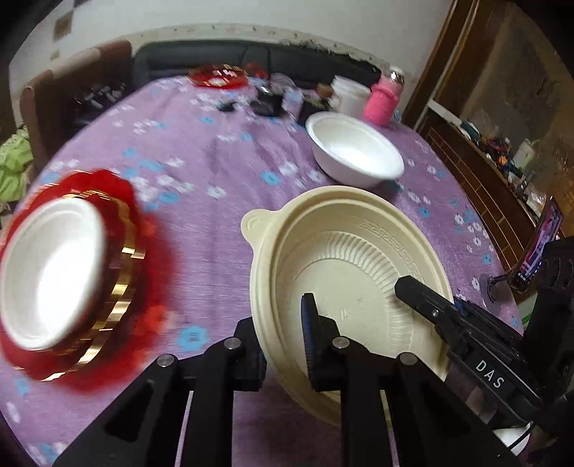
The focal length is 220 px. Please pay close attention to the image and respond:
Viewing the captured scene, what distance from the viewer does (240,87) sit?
47.0 cm

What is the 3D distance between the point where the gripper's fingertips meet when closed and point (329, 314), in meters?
0.034

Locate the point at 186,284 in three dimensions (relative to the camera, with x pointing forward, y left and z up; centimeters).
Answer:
(16.6, 8.2, -3.5)

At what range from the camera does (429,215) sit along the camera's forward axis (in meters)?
0.318

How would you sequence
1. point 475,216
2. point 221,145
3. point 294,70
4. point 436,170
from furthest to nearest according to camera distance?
point 294,70
point 436,170
point 475,216
point 221,145

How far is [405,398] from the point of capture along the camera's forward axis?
50 mm

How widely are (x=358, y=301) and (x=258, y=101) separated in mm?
395

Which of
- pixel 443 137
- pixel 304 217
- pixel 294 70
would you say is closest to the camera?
pixel 304 217

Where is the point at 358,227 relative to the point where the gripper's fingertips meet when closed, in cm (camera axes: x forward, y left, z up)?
(2.3, -5.2, 4.5)

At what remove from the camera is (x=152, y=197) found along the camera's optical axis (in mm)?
207

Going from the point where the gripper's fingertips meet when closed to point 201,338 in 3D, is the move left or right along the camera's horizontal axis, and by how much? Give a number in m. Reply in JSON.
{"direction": "left", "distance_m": 0.063}

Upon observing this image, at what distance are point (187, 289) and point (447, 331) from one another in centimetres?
18.9

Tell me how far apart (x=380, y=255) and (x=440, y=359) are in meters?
0.094

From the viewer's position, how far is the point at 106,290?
11.5 centimetres

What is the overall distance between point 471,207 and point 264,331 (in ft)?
1.759

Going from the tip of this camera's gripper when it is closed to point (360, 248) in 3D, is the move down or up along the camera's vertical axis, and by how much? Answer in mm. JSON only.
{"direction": "up", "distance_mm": 30}

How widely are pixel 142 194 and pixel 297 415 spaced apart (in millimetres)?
262

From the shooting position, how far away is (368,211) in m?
0.146

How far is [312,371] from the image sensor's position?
0.070 meters

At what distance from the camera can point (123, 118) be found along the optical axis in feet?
0.956

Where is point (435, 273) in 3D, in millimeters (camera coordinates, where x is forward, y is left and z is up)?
(139, -113, -24)

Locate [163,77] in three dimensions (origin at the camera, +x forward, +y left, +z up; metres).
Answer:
(0.960, 0.802, 1.064)

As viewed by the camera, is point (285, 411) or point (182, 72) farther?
point (182, 72)

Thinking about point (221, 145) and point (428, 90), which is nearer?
point (221, 145)

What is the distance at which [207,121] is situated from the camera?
0.330 m

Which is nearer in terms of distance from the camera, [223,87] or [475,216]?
[475,216]

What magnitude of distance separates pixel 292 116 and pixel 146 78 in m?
1.349
